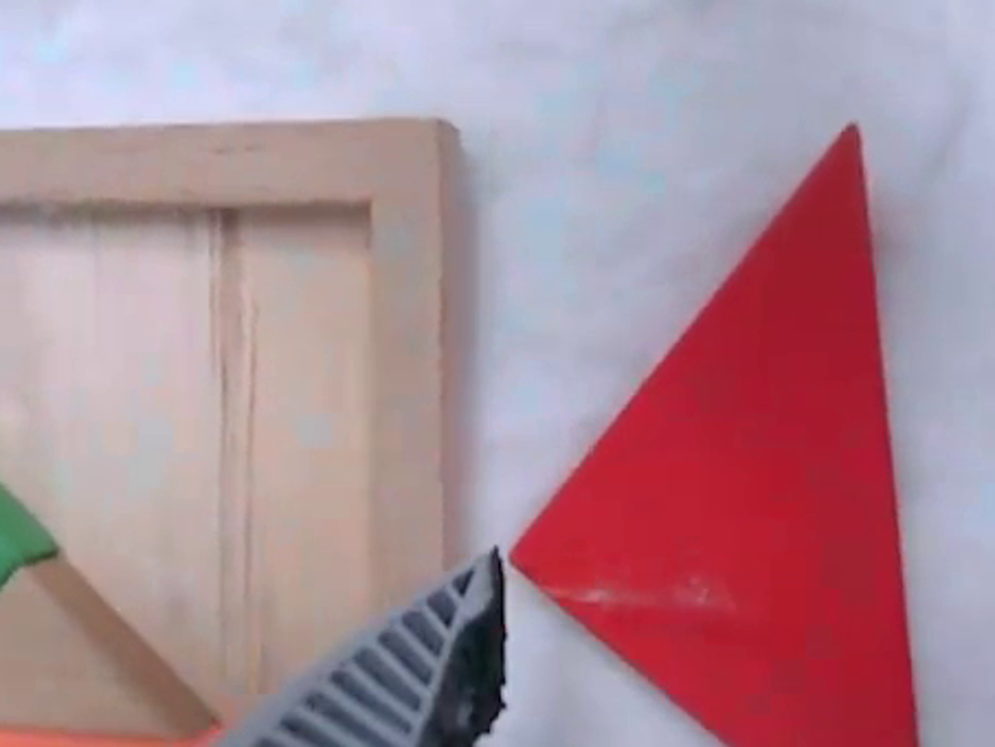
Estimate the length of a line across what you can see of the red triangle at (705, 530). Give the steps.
True span ≈ 4.8 cm
Opposite edges: (516, 548), (896, 512)
Span in pixels = √((896 - 516)² + (548 - 512)²) = 382 px
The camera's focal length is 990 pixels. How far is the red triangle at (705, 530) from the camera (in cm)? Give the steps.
Distance from the camera = focal length · true span / span in pixels = 990 · 4.8 / 382 = 12.4 cm
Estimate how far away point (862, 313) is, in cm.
11.9
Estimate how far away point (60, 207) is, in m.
0.142
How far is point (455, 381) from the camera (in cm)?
13.4
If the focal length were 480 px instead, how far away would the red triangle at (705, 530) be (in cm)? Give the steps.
Distance from the camera = focal length · true span / span in pixels = 480 · 4.8 / 382 = 6.0 cm
